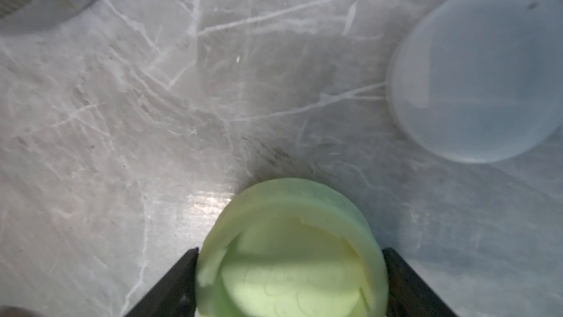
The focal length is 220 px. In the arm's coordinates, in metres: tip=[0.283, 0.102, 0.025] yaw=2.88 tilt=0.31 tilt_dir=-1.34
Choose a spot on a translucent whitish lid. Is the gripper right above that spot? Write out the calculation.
Translucent whitish lid: pixel (488, 71)
Where the gripper would land: (292, 261)
Error right in the picture ≈ 0.072 m
Error up in the picture ≈ 0.075 m
Picture right, in the arm's axes = (cos(yaw), sin(yaw)) = (cos(2.88), sin(2.88)) = (-0.966, 0.259)
Picture up, in the arm's axes = (-sin(yaw), cos(yaw)) = (-0.259, -0.966)
Move = error right × picture right + error up × picture up = 0.072 × (-0.966, 0.259) + 0.075 × (-0.259, -0.966) = (-0.089, -0.054) m
Goal = tip + move = (0.283, 0.102) + (-0.089, -0.054) = (0.194, 0.048) m
Distance to move = √((-0.089)² + (-0.054)²) = 0.104 m
Lined up (within 0.02 m)? 0.104 ≥ 0.02, so no
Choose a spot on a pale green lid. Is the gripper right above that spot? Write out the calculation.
Pale green lid: pixel (291, 270)
Where the gripper would land: (292, 261)
Error right in the picture ≈ 0.000 m
Error up in the picture ≈ 0.003 m
Picture right, in the arm's axes = (cos(yaw), sin(yaw)) = (cos(2.88), sin(2.88)) = (-0.966, 0.259)
Picture up, in the arm's axes = (-sin(yaw), cos(yaw)) = (-0.259, -0.966)
Move = error right × picture right + error up × picture up = 0.000 × (-0.966, 0.259) + 0.003 × (-0.259, -0.966) = (-0.001, -0.003) m
Goal = tip + move = (0.283, 0.102) + (-0.001, -0.003) = (0.282, 0.099) m
Distance to move = √((-0.001)² + (-0.003)²) = 0.003 m
Lined up (within 0.02 m)? 0.003 < 0.02, so yes
